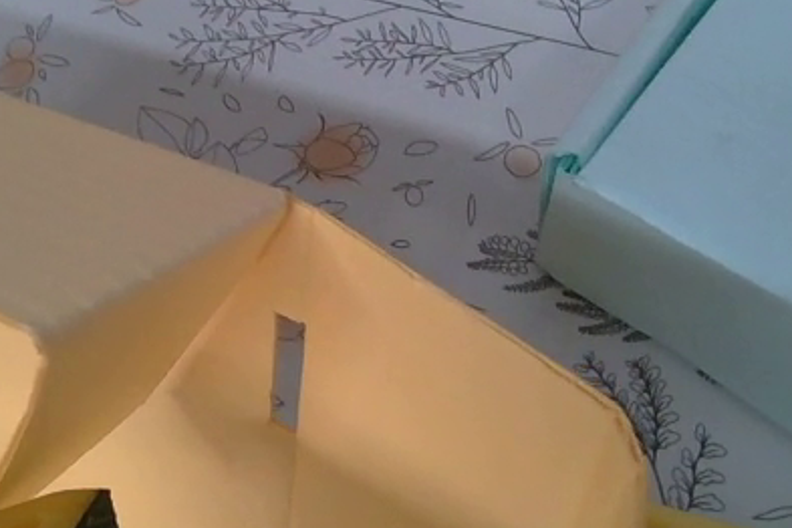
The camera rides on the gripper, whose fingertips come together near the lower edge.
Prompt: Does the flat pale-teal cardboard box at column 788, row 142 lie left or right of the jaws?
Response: Right

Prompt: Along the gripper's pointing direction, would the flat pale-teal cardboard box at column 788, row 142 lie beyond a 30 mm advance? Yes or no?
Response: Yes

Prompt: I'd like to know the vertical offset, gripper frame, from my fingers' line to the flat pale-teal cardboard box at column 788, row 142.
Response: Up: 25 mm

